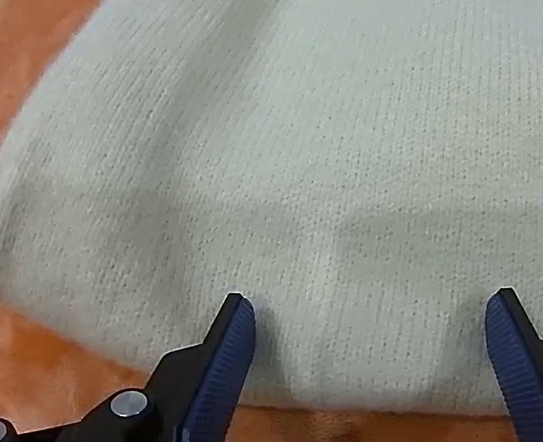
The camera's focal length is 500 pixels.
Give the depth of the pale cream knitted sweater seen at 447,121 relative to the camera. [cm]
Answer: 13.3 cm
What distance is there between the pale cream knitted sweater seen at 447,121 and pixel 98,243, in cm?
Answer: 10.3 cm
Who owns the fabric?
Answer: Can't tell from the photo.
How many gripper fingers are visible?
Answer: Two fingers.
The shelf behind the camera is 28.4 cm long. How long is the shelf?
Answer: The shelf is 28.4 cm long.
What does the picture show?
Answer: A pale, knitted-looking fabric lies on an orange-brown surface, with dark gripper fingers at the bottom edge.
